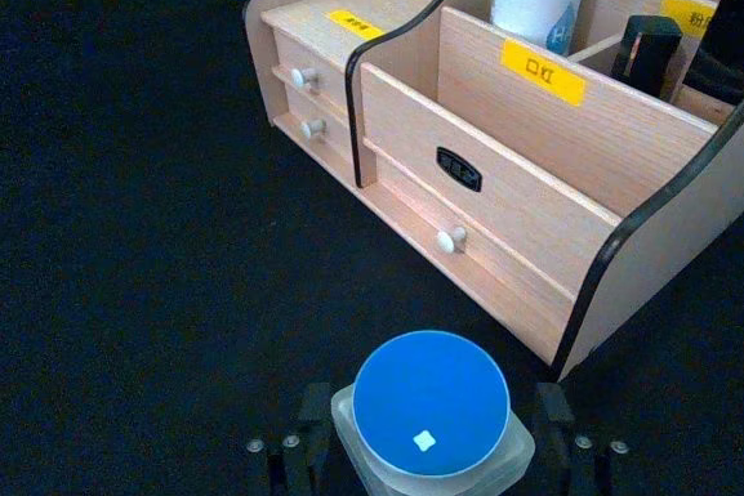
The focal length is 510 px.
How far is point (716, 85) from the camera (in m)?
0.203
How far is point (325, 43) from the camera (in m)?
0.297
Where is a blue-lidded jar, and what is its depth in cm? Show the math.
Location: (431, 403)
Opposite edges: (352, 463), (508, 389)
Size in pixels = sqrt((508 - 352)^2 + (463 - 389)^2) = 173 px
Real size: about 6.2 cm
Depth = focal length * real size / size in pixels = 510 * 6.2 / 173 = 18.3 cm
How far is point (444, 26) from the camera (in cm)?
28.3
